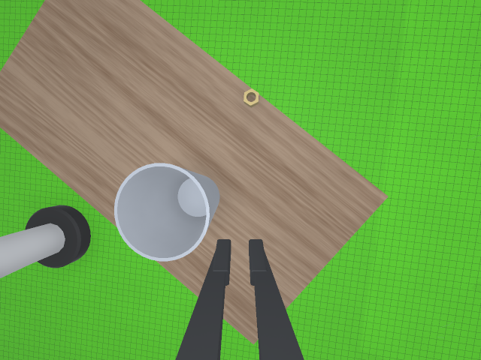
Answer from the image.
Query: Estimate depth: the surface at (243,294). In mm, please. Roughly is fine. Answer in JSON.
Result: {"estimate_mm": 309}
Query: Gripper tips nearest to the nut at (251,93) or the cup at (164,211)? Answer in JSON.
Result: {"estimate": "cup"}
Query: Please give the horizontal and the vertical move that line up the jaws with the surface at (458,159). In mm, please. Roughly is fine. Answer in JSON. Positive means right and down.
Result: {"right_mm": 276, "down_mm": -14}
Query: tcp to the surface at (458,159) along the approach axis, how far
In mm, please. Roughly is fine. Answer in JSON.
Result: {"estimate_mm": 150}
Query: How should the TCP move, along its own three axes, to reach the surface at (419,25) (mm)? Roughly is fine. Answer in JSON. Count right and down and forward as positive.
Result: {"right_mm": 224, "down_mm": -170, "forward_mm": 208}
